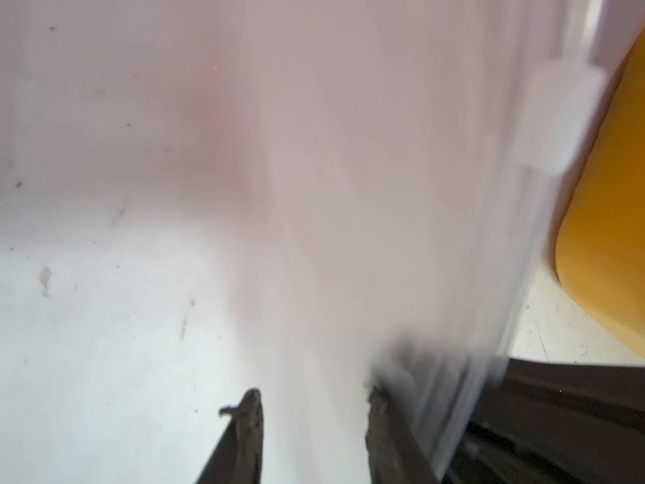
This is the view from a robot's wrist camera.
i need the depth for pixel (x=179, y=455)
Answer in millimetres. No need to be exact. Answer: 175 mm, roughly.
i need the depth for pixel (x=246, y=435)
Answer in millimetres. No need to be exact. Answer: 81 mm, roughly.
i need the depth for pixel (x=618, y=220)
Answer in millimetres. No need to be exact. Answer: 224 mm, roughly.
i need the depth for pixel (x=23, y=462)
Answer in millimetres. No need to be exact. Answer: 149 mm, roughly.
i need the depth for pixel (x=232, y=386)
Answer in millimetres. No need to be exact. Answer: 180 mm, roughly.
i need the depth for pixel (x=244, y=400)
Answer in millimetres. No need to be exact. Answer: 91 mm, roughly.
